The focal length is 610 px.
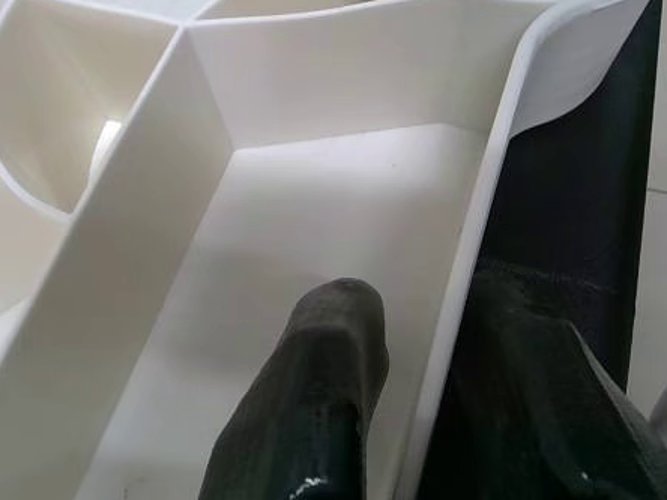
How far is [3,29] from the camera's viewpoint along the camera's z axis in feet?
0.431

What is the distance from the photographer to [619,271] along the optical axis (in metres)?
0.122

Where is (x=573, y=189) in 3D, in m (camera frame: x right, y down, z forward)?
(0.052, -0.013, 0.131)

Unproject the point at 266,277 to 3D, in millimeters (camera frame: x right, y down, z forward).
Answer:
(-14, 6, 132)

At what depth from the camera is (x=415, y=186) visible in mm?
137

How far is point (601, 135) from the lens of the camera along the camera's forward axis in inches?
5.36

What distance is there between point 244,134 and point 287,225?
0.089ft

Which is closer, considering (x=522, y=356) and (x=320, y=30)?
(x=522, y=356)

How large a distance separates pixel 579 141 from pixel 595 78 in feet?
0.046

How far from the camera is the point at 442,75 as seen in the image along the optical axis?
0.129 meters

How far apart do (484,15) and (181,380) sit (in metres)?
0.090

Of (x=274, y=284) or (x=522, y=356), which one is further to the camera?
(x=274, y=284)

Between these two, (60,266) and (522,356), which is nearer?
(522,356)

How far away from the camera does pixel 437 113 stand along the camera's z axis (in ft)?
0.458

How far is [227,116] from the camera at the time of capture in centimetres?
14.4

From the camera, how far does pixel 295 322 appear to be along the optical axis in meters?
0.083

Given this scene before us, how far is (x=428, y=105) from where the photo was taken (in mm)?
138

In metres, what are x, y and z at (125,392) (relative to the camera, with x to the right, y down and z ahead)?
(-0.042, 0.029, 0.125)

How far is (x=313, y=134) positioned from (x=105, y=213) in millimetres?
53

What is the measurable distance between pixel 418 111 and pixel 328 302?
7.1 centimetres
